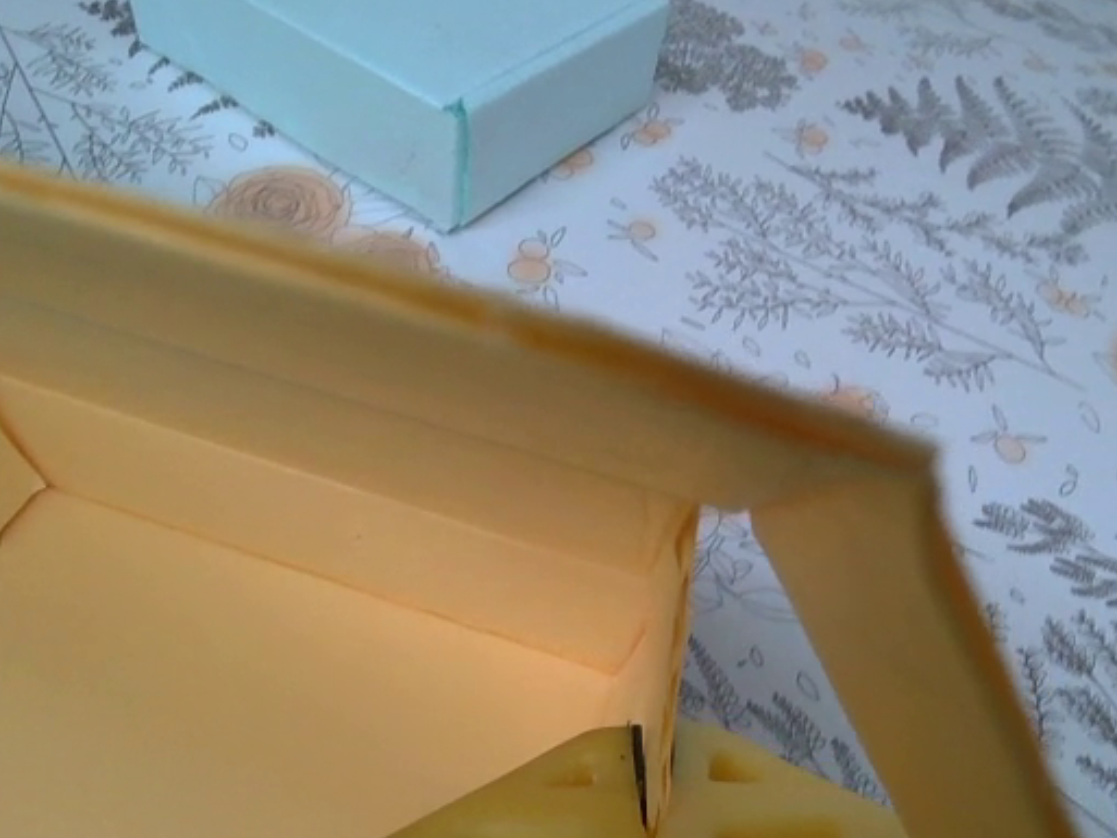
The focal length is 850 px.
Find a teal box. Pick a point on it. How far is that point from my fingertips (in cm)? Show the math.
Where the fingertips would meet: at (646, 775), depth: about 9.3 cm
Teal box: at (443, 62), depth: about 24.6 cm
Ahead = object depth - fingertip depth = 24.6 - 9.3 = 15.3 cm
Right of the fingertips: about -5.7 cm
Down from the fingertips: about -14.9 cm
Total distance = sqrt(ahead^2 + right^2 + down^2) = sqrt(15.3^2 + (-5.7)^2 + (-14.9)^2) = 22.1 cm
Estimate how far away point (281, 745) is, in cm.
16.6
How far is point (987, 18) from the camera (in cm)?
40.7
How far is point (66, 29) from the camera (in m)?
0.300
